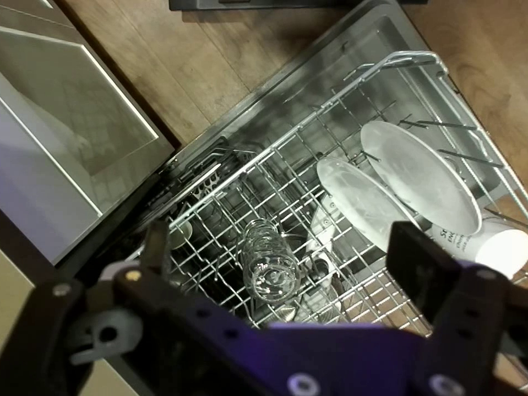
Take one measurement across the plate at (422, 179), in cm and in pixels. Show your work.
True size ≈ 19.2 cm
Edges: (364, 125), (477, 231)
Size in pixels = √((477 − 364)² + (231 − 125)²) = 155 px
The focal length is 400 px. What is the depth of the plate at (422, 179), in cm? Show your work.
Depth = focal length × true size / size in pixels = 400 × 19.2 / 155 = 49.5 cm
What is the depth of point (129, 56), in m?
1.175
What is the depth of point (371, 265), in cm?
68.5
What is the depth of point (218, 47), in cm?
115.1
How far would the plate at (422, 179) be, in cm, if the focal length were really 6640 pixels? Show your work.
Depth = focal length × true size / size in pixels = 6640 × 19.2 / 155 = 822.5 cm
